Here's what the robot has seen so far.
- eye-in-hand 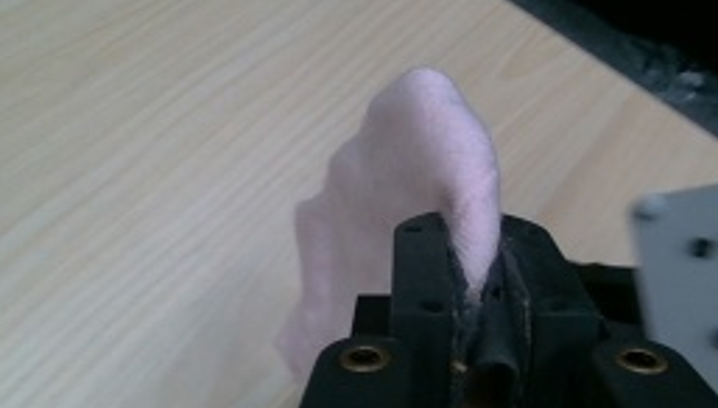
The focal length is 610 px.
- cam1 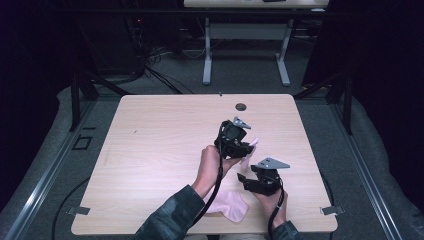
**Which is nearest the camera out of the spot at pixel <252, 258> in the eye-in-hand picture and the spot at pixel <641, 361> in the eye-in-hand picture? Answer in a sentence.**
Looking at the spot at pixel <252, 258> in the eye-in-hand picture and the spot at pixel <641, 361> in the eye-in-hand picture, what sits nearer the lens is the spot at pixel <641, 361> in the eye-in-hand picture.

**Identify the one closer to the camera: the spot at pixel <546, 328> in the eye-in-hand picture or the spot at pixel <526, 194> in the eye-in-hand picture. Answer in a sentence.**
Looking at the spot at pixel <546, 328> in the eye-in-hand picture and the spot at pixel <526, 194> in the eye-in-hand picture, what sits nearer the lens is the spot at pixel <546, 328> in the eye-in-hand picture.

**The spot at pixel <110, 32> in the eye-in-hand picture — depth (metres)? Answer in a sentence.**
The range from the camera to the spot at pixel <110, 32> in the eye-in-hand picture is 0.351 metres.

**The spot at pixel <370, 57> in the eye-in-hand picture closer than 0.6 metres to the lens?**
Yes

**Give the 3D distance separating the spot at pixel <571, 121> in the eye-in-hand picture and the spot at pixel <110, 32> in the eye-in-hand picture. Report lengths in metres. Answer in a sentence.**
The spot at pixel <110, 32> in the eye-in-hand picture lies at a distance from the spot at pixel <571, 121> in the eye-in-hand picture of about 0.265 metres.

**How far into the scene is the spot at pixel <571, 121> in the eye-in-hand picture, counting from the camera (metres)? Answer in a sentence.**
Relative to the camera, the spot at pixel <571, 121> in the eye-in-hand picture sits at a depth of 0.351 metres.

